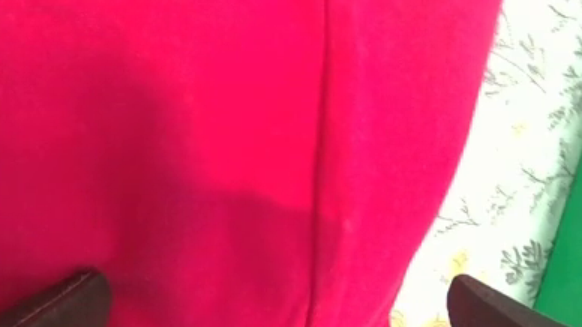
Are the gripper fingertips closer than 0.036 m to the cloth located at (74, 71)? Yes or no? No.
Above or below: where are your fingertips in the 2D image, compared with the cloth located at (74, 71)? Below.
